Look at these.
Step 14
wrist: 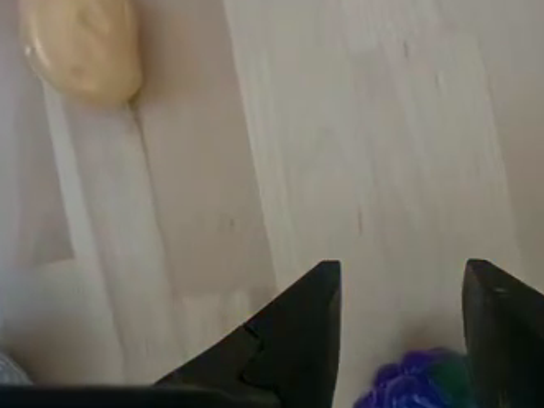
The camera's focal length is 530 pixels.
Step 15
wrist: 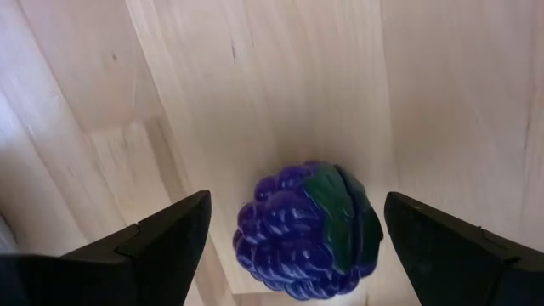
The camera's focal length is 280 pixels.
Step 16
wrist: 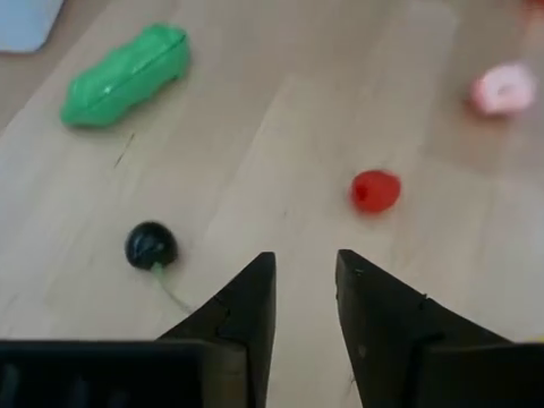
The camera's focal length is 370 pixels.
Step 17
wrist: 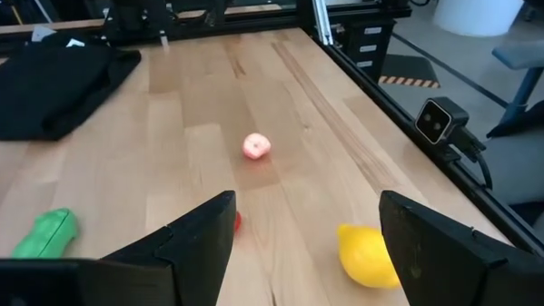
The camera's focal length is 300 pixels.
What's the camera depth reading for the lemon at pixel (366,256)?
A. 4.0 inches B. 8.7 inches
B

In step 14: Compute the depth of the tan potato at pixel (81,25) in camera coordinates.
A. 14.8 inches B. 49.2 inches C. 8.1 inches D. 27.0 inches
C

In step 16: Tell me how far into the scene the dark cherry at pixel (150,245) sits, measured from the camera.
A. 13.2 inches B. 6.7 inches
B

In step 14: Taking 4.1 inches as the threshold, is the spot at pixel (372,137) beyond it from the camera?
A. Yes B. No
A

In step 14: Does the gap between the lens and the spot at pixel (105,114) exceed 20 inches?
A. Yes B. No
B

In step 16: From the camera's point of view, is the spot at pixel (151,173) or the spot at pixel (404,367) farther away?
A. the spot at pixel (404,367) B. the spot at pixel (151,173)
B

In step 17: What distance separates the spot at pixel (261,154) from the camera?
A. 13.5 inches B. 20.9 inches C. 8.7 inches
A

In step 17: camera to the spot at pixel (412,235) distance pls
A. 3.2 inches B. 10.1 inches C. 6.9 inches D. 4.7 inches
A

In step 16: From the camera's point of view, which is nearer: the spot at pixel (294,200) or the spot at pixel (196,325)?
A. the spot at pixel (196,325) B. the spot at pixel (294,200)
A

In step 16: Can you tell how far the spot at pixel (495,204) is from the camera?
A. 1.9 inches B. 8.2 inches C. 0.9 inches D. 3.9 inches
B

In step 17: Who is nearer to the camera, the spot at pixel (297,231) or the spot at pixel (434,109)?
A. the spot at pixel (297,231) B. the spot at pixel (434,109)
A

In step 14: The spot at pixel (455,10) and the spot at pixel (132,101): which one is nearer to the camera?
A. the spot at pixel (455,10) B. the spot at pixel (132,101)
A

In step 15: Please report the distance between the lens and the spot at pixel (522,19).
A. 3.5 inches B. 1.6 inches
A

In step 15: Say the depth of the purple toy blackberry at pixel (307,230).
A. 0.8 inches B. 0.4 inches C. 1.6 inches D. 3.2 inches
D

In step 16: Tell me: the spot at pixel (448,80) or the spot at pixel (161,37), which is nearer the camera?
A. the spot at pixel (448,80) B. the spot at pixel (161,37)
B

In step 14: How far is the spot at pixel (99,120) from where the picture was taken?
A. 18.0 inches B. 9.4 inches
B

